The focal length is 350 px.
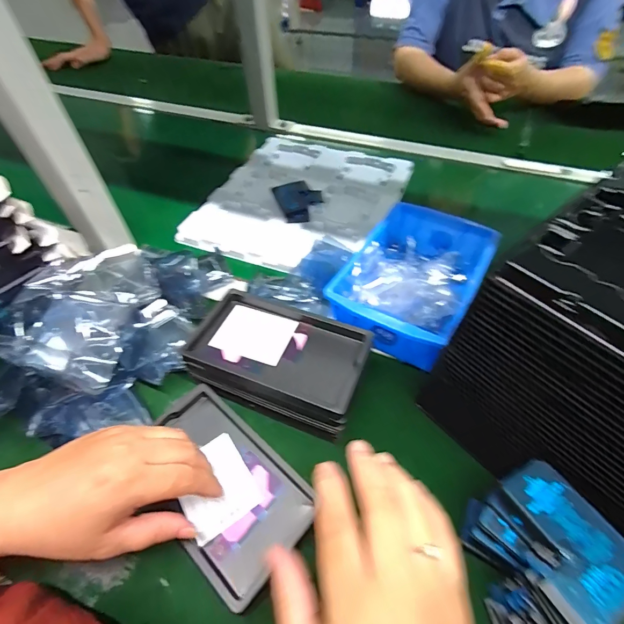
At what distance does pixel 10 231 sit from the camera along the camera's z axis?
364 millimetres

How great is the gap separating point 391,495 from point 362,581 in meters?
0.041

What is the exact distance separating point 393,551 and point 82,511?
0.585 ft

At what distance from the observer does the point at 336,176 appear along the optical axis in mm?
615

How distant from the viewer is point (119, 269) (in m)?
0.395

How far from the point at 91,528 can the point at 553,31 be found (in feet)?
3.884

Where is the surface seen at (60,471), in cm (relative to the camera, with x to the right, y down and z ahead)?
(-15.7, 10.0, 21.9)

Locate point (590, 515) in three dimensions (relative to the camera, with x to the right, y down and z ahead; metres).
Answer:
(0.175, 0.128, 0.221)

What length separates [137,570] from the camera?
0.267 metres

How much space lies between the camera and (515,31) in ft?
2.790

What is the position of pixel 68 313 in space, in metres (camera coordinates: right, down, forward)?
(-0.233, 0.001, 0.336)

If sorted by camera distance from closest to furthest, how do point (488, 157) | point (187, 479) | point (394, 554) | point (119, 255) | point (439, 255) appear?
1. point (394, 554)
2. point (187, 479)
3. point (119, 255)
4. point (439, 255)
5. point (488, 157)

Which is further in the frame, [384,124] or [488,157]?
[384,124]

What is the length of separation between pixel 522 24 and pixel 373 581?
1.162 m

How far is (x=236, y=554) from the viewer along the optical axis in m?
0.261

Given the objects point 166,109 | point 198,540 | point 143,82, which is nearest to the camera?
point 198,540

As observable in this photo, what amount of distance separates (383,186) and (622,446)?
0.458 meters

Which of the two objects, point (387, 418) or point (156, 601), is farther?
point (387, 418)

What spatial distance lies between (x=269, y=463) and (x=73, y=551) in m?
0.141

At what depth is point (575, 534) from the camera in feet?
0.696

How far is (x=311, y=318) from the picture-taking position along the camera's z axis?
0.352 meters

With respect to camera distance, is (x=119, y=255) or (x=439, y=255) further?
(x=439, y=255)

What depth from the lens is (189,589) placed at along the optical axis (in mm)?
259
